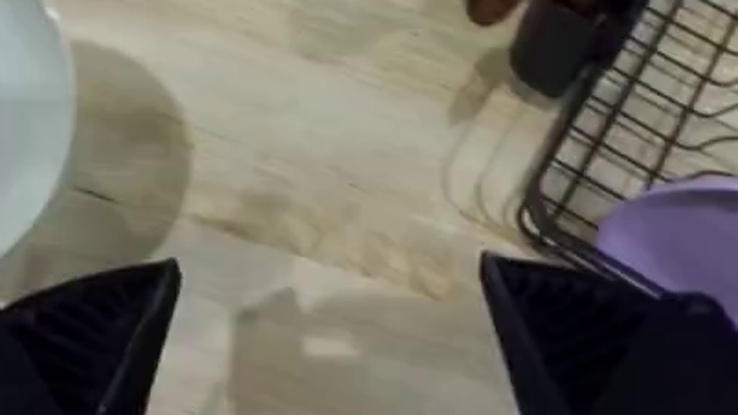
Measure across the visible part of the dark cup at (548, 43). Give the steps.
Real size ≈ 4.6 cm
Opposite edges: (517, 28), (588, 63)
Size in the image = √((588 − 517)² + (63 − 28)²) = 79 px
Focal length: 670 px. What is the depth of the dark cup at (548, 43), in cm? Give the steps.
Depth = focal length × real size / size in the image = 670 × 4.6 / 79 = 39.0 cm
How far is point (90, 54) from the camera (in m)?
0.463
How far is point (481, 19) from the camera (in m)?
0.287
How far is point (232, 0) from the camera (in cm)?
47.7
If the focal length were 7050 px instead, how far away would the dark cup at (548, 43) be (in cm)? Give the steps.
Depth = focal length × real size / size in the image = 7050 × 4.6 / 79 = 410.5 cm
